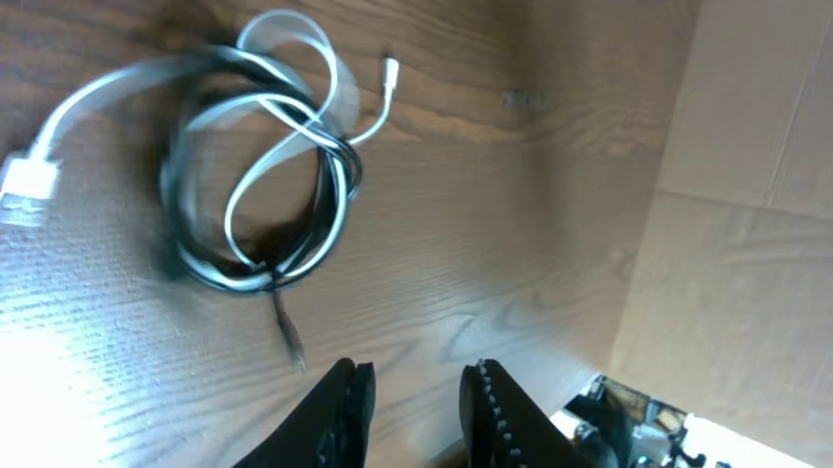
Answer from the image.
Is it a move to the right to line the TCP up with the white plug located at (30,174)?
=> no
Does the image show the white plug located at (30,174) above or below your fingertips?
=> In the image, the white plug located at (30,174) is above the fingertips.
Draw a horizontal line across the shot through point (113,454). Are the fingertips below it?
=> No.
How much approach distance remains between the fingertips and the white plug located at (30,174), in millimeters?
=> 93 mm along the approach axis.
